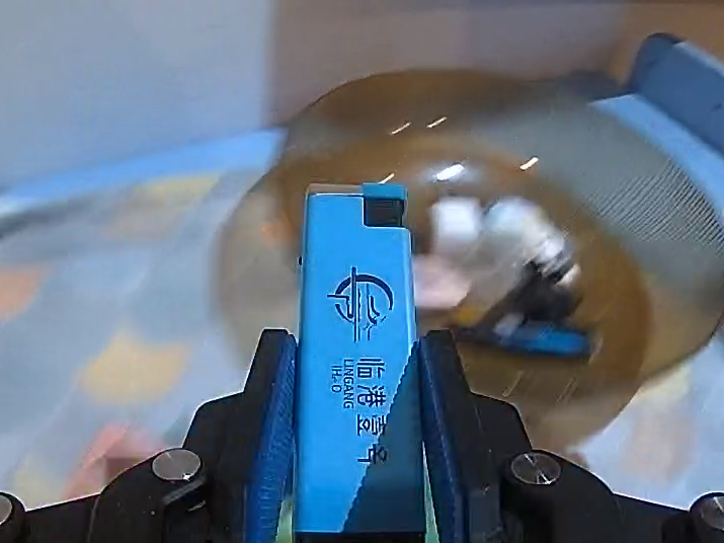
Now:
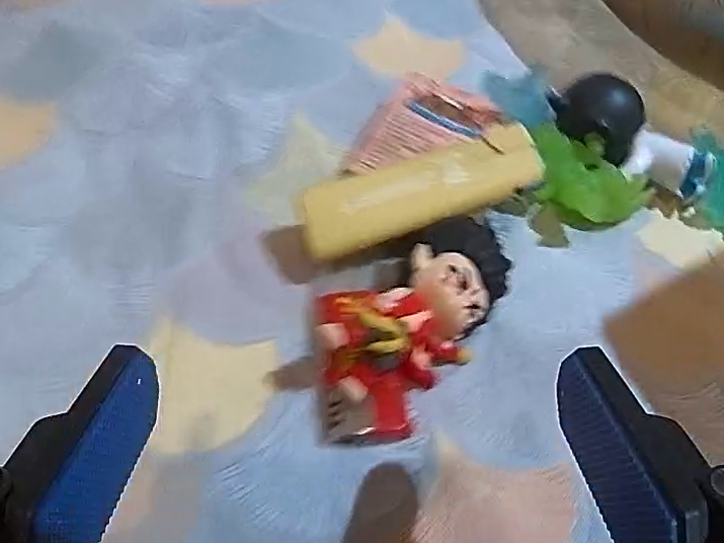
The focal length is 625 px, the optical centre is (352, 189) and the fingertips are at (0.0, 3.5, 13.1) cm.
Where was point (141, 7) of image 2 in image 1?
out of view
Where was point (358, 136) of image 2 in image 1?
[74, 474]
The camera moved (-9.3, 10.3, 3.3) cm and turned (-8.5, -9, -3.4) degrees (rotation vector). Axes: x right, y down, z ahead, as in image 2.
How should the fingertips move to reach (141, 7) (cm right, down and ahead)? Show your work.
Match in image 1: out of view, so can't triangulate
Depth ≈ 27.2 cm
Right of the camera ≈ -9.9 cm
Down from the camera ≈ -8.5 cm
Offset = (right, down, depth) - fingertips = (-9.9, -8.5, 27.2) - (0.0, 3.5, 13.1) = (-9.9, -12.0, 14.1) cm
Between the fingers? no
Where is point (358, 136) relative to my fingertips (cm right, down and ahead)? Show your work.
Match in image 1: (74, 474)
Lens distortion: too large to triangulate
Depth ≈ 23.7 cm
Right of the camera = (x - centre x) × depth / focal length = (358 - 352) × 23.7 / 625 = 0.2 cm
Down from the camera = (y - centre y) × depth / focal length = (136 - 189) × 23.7 / 625 = -2.0 cm
Offset = (right, down, depth) - fingertips = (0.2, -2.0, 23.7) - (0.0, 3.5, 13.1) = (0.2, -5.5, 10.6) cm
Between the fingers? no
